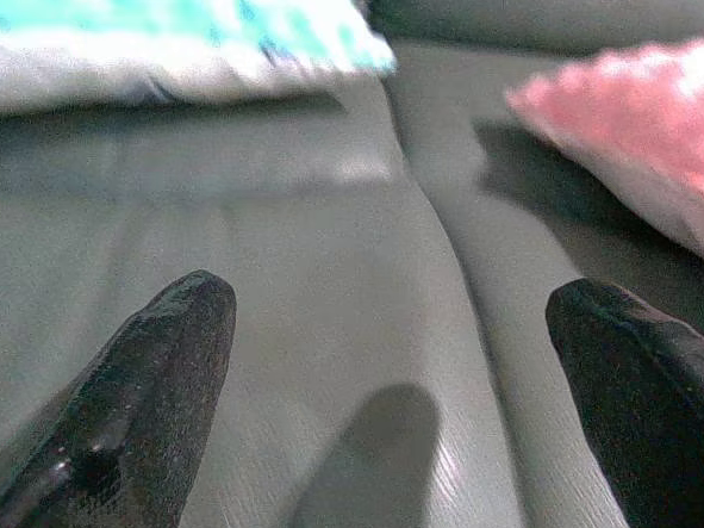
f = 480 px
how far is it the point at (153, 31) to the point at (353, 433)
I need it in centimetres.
approx. 19.5cm
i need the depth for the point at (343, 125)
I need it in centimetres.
approx. 28.5cm
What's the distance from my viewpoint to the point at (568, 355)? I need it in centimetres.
approx. 9.4cm
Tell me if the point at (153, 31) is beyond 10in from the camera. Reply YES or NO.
NO
